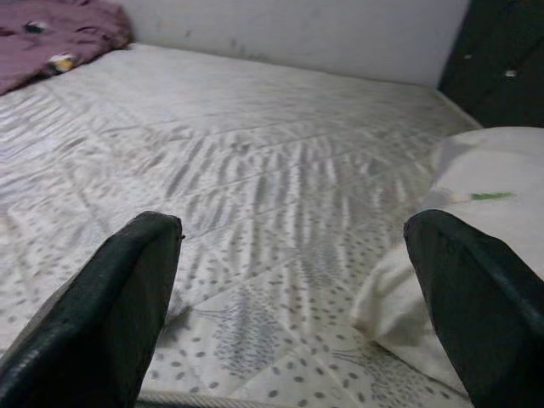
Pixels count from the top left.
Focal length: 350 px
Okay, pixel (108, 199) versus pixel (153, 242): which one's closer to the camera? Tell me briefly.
Comparing pixel (108, 199) and pixel (153, 242), the smaller distance from the camera belongs to pixel (153, 242).

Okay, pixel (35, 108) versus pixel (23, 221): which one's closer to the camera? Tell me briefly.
Comparing pixel (35, 108) and pixel (23, 221), the smaller distance from the camera belongs to pixel (23, 221).

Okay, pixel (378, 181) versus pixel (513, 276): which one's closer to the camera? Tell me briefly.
Comparing pixel (378, 181) and pixel (513, 276), the smaller distance from the camera belongs to pixel (513, 276).

